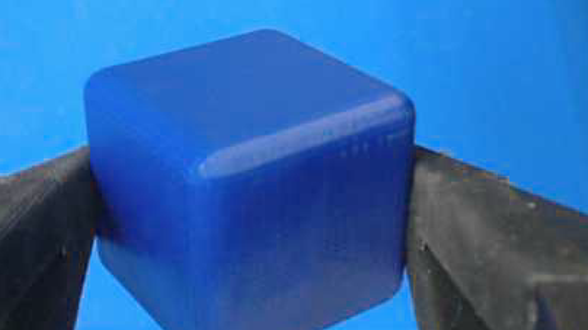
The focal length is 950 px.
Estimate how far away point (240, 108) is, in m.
0.13
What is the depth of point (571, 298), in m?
0.09
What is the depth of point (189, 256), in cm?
12.3
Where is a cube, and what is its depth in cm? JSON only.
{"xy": [251, 194], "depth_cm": 11.9}
